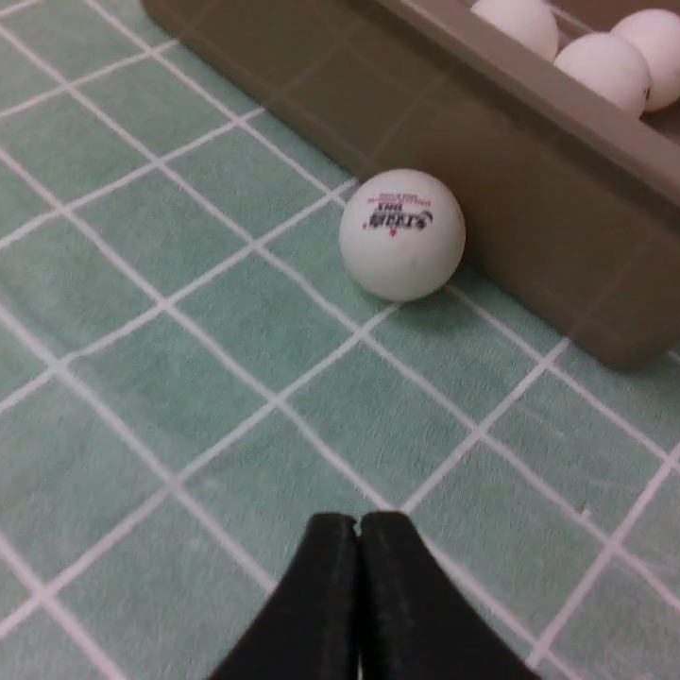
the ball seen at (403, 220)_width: 39 mm
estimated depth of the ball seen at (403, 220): 258 mm
